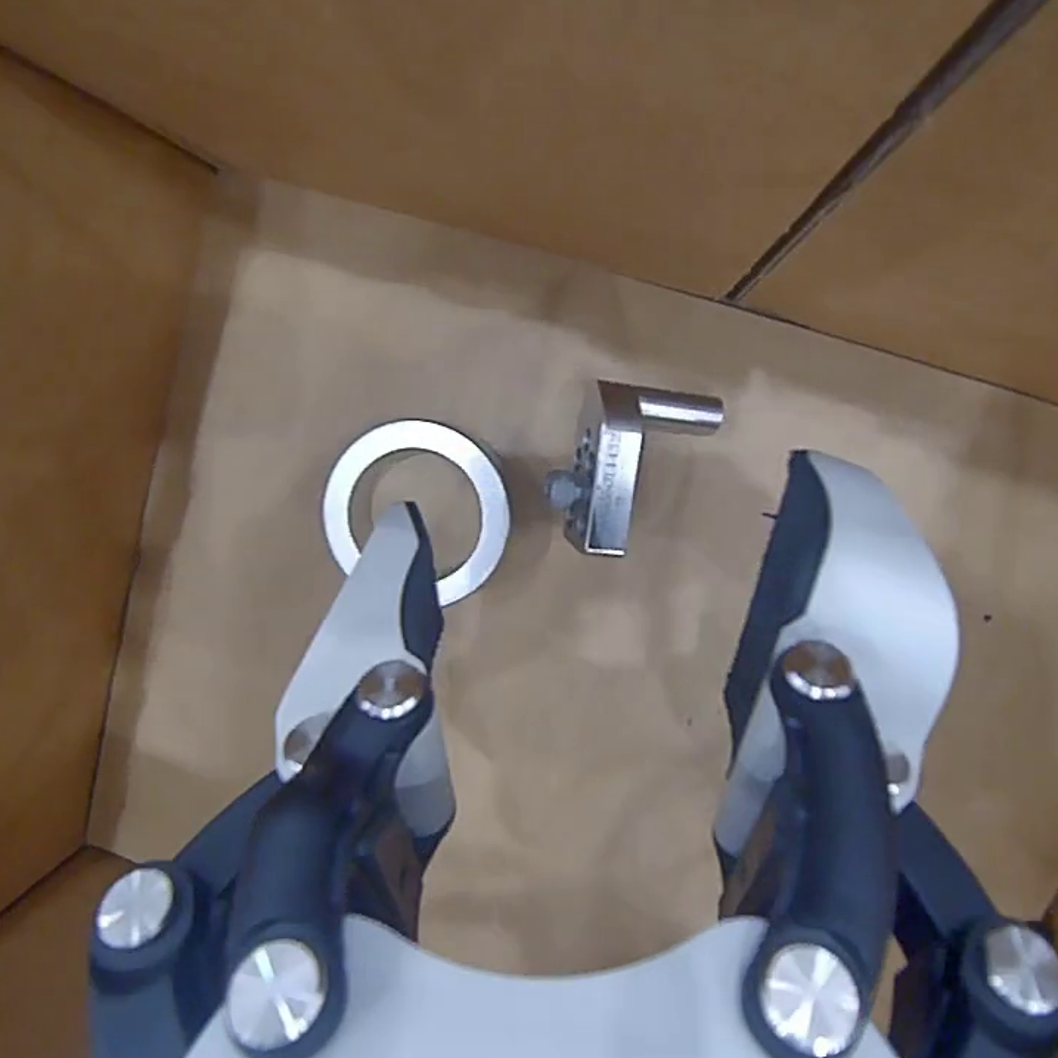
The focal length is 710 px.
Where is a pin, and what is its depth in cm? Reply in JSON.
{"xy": [617, 452], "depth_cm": 16.9}
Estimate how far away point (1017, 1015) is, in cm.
6.0
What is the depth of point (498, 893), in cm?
20.9
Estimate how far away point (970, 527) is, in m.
0.187
